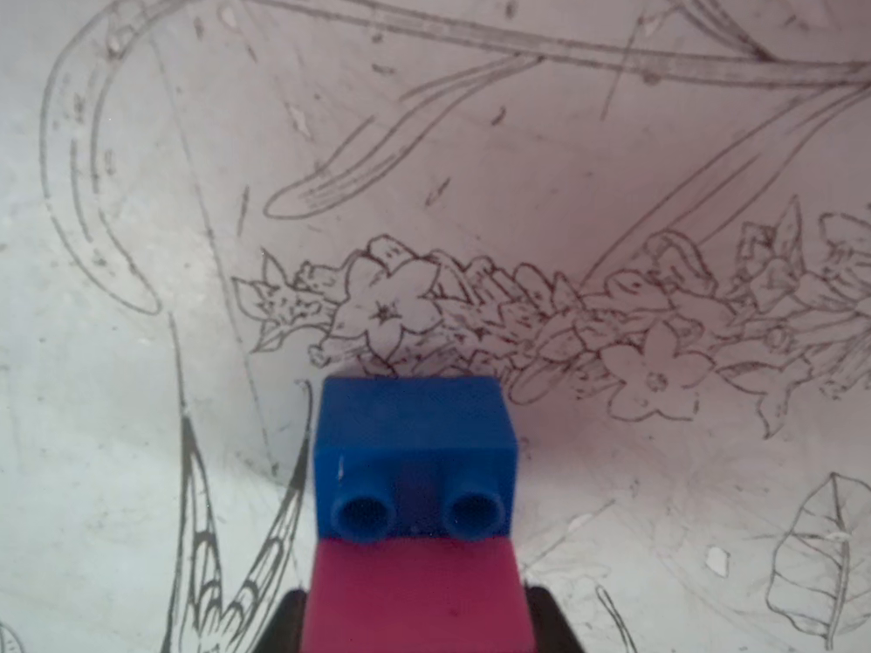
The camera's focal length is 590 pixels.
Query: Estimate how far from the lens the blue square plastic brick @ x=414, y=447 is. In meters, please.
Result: 0.088
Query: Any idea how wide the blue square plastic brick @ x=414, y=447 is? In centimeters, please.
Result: 3.0
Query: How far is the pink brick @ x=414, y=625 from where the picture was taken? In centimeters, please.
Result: 8.0
